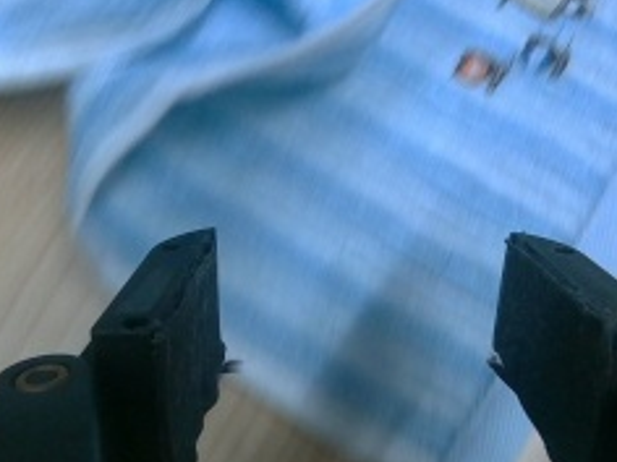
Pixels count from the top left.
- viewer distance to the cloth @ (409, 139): 14.7 centimeters
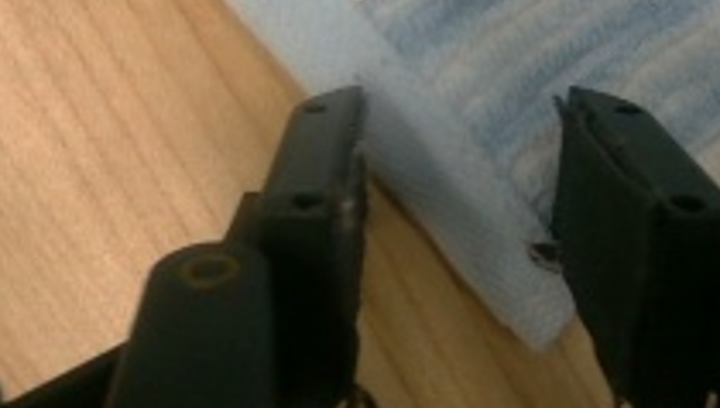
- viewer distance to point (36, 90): 11.2 centimeters
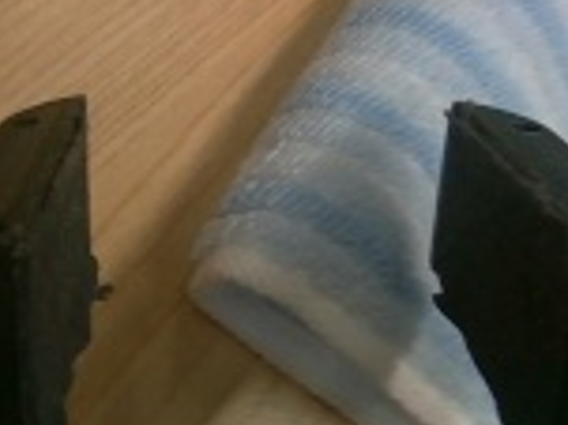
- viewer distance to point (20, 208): 7.3 centimeters
